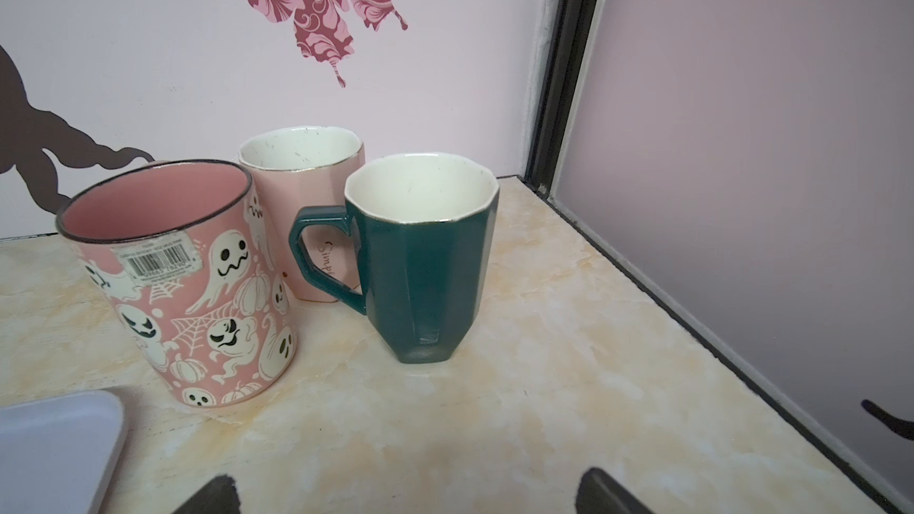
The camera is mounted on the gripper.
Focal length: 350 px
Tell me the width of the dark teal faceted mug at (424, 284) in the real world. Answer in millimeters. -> roughly 104 millimeters
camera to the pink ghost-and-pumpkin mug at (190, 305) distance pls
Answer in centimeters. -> It's roughly 17.7 centimeters from the lens.
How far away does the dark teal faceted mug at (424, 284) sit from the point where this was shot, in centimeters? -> Approximately 19.8 centimeters.
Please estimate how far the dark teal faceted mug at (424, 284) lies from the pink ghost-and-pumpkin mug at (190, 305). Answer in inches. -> Around 4.7 inches.
